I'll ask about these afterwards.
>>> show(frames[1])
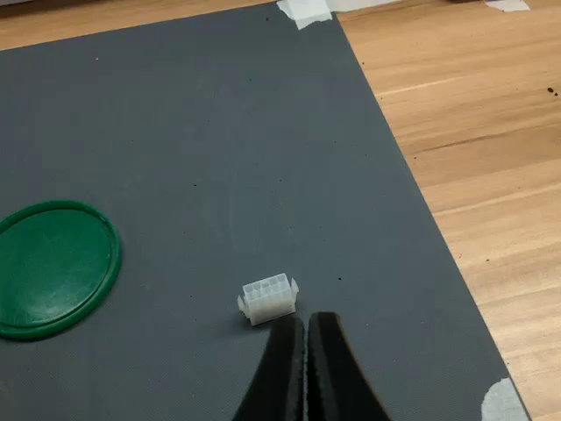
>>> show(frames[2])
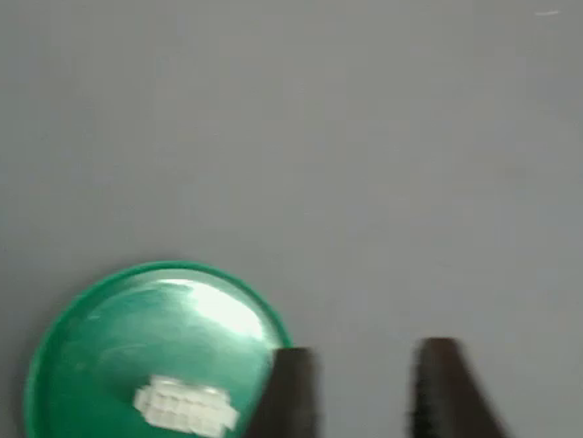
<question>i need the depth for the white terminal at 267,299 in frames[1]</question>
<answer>About 10.3 inches from the camera.</answer>
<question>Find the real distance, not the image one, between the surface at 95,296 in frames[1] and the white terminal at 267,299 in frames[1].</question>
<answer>Close to 3.7 inches.</answer>
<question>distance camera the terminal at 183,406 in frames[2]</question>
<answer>That's 9.7 inches.</answer>
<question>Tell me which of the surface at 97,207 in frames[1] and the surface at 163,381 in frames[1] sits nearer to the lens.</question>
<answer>The surface at 163,381 in frames[1], by the look of it.</answer>
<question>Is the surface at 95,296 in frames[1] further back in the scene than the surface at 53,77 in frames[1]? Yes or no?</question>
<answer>no</answer>
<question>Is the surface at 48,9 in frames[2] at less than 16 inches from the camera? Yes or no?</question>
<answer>yes</answer>
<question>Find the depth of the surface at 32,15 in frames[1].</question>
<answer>It's about 17.9 inches away.</answer>
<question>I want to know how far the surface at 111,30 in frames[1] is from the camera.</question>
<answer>Close to 17.1 inches.</answer>
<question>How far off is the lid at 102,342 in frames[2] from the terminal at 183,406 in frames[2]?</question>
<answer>Close to 1.4 inches.</answer>
